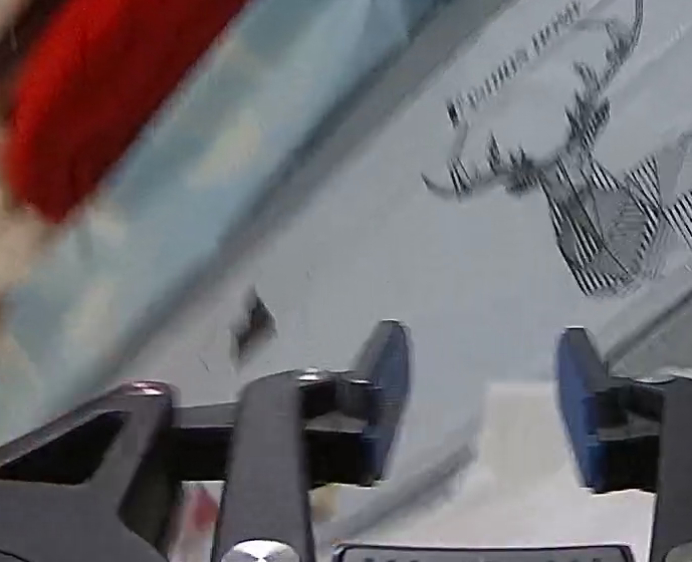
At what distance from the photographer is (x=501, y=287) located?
398mm

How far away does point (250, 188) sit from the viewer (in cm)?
73.4

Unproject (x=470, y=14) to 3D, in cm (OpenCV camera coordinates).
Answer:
(9.8, -21.6, 57.9)

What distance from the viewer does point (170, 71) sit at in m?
0.86

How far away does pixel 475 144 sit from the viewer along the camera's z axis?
482mm

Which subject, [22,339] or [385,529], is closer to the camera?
[385,529]

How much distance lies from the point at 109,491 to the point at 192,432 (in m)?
0.02

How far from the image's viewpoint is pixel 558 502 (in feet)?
0.97

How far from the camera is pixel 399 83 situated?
617 millimetres

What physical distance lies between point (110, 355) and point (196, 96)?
1.042ft

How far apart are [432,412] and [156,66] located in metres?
0.62

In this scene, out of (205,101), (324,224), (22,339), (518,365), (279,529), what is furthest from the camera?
(22,339)

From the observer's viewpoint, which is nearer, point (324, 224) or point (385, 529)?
point (385, 529)

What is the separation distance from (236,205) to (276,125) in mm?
88

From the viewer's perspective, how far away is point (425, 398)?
15.94 inches

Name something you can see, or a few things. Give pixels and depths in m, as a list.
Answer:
- garment [542, 459]: 0.316 m

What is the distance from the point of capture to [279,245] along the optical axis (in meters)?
0.64

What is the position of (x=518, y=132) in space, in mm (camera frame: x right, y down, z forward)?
(106, -91, 450)
